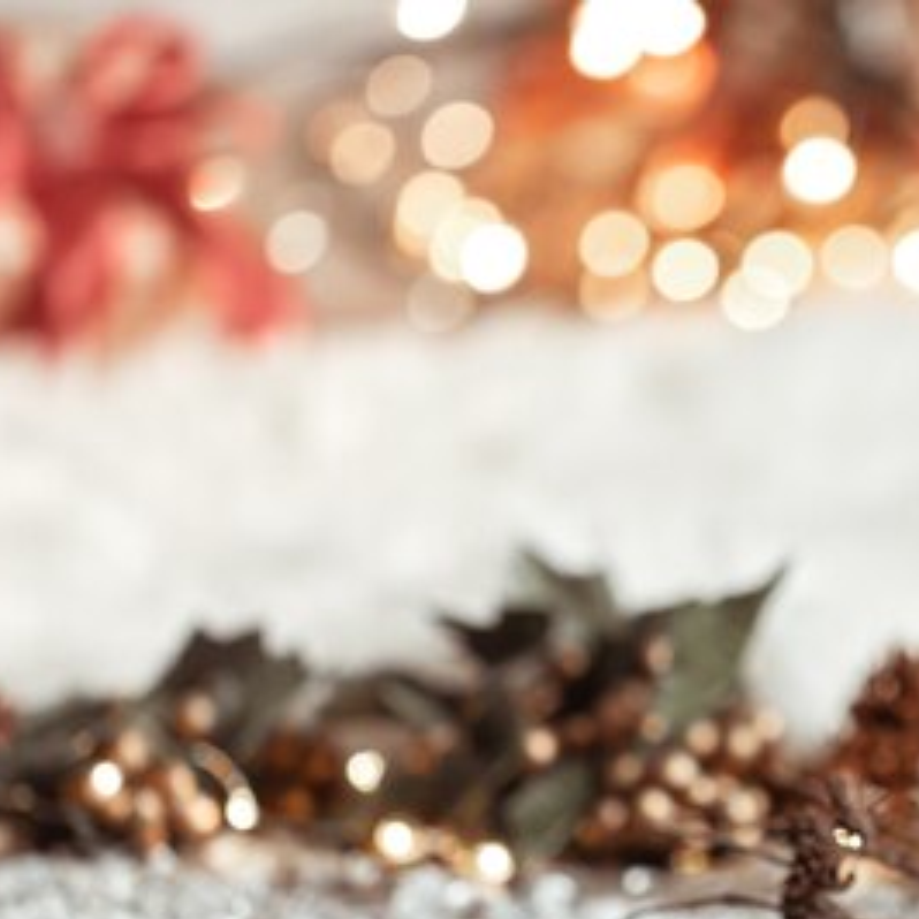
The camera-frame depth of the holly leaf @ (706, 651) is 118cm.
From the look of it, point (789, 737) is 121cm from the camera.
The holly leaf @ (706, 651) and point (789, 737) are 5cm apart.
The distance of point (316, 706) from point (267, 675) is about 4cm.
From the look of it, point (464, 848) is 115cm from the camera.
